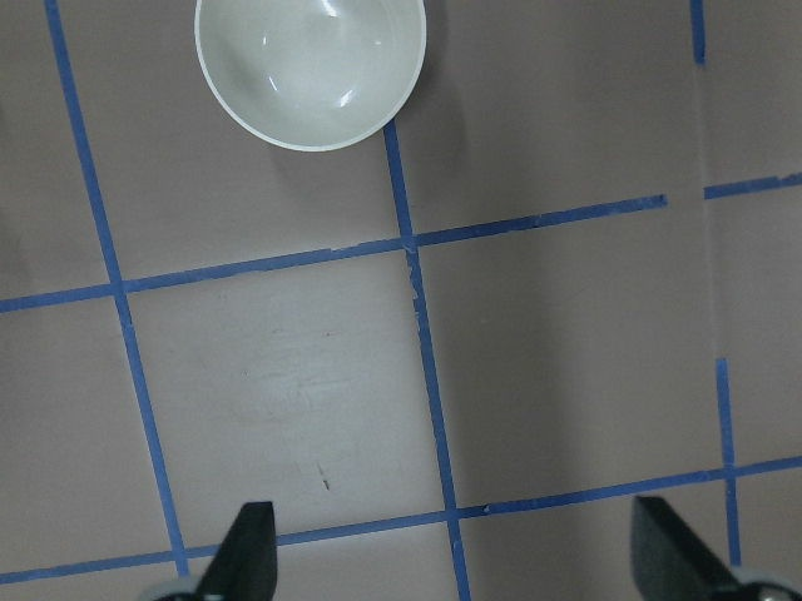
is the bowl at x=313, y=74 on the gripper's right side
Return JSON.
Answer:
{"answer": false}
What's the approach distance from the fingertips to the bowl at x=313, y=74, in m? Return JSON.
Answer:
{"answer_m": 0.310}
